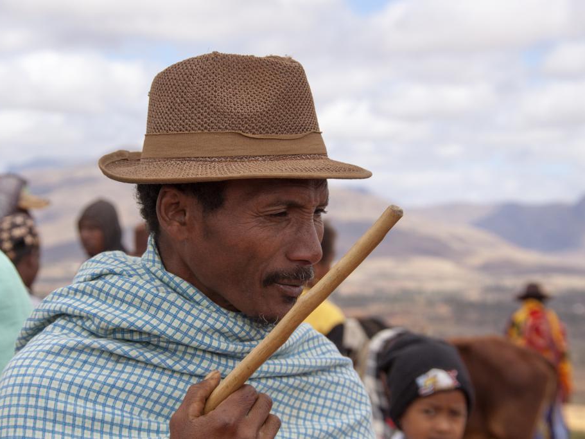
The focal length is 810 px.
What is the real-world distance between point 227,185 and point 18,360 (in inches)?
27.0

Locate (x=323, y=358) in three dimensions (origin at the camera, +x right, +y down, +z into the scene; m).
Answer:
(0.10, 0.42, 2.46)

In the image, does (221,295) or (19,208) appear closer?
(221,295)

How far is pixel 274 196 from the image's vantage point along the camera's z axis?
6.83ft

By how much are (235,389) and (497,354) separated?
3.96m

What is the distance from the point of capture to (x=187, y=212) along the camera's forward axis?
2.18m

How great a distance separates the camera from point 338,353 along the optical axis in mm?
2550

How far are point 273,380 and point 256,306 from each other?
28 centimetres

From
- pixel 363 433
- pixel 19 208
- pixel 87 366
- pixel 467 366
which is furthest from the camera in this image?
pixel 19 208

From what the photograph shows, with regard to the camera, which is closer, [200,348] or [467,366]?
[200,348]

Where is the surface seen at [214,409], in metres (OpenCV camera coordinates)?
(-0.16, 0.40, 1.70)

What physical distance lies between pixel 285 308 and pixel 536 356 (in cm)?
388

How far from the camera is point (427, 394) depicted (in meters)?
4.09

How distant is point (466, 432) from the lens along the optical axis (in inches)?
198

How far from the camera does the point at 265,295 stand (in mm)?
2089

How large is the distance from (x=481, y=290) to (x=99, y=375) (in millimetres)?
63793

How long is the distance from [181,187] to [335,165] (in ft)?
1.38

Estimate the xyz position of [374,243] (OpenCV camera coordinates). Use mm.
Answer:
(160, 47, 1599)

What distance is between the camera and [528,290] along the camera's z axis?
10166 millimetres

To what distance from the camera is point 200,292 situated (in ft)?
7.22

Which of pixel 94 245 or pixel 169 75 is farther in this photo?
pixel 94 245

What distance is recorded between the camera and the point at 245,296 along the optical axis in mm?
2117

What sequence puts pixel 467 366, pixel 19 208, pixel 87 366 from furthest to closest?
pixel 19 208
pixel 467 366
pixel 87 366
